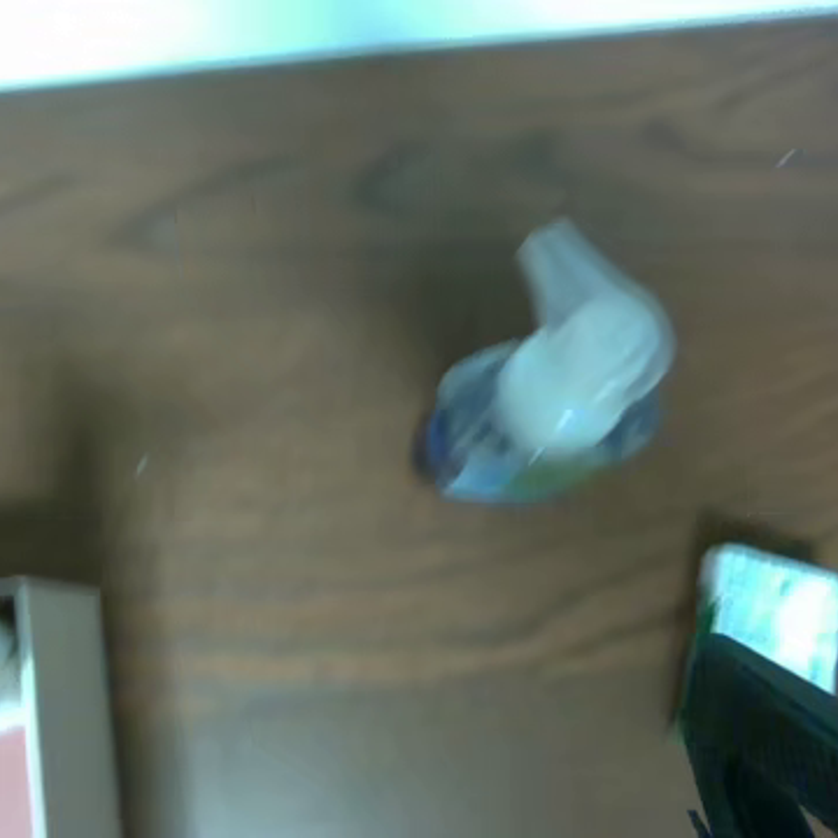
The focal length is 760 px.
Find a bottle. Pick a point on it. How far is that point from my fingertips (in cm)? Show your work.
Where the fingertips would meet: at (315, 693), depth ≈ 9.5 cm
Bottle: at (548, 408), depth ≈ 24.9 cm
Ahead = object depth − fingertip depth = 24.9 − 9.5 = 15.4 cm
Right of the fingertips ≈ 7.7 cm
Down from the fingertips ≈ -3.7 cm
Total distance = √(ahead² + right² + down²) = √(15.4² + 7.7² + (-3.7)²) = 17.6 cm
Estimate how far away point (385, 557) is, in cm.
36.3
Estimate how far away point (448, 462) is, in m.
0.312
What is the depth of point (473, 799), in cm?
33.4
